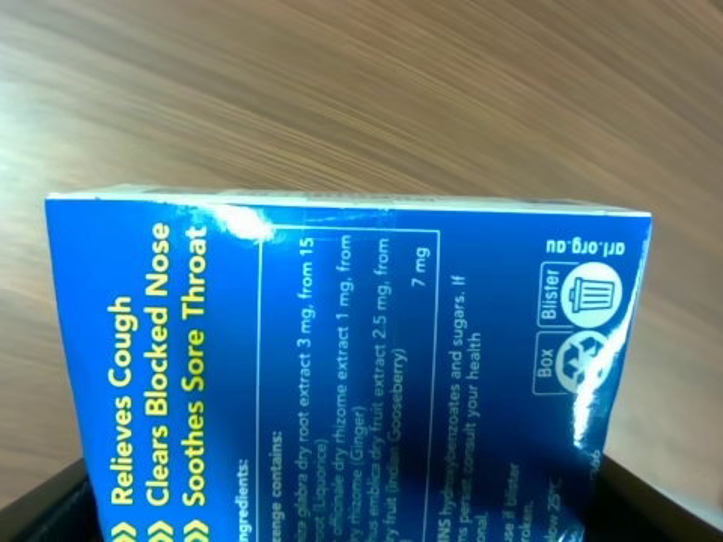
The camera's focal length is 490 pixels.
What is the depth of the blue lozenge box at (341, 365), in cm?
6.7
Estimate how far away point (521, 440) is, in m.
0.069
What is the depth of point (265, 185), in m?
0.274
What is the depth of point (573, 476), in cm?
7.1
